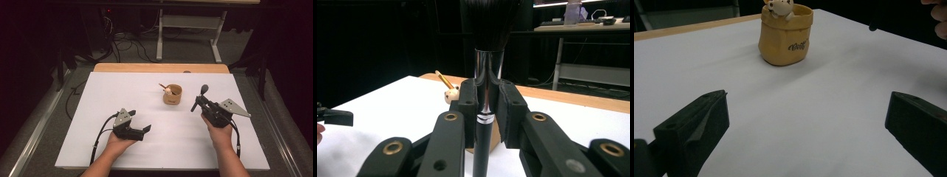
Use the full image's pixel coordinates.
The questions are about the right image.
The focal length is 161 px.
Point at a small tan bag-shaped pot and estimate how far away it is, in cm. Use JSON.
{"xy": [784, 35], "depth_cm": 22.6}
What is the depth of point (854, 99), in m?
0.217
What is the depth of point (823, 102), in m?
0.205
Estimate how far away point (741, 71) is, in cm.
23.7
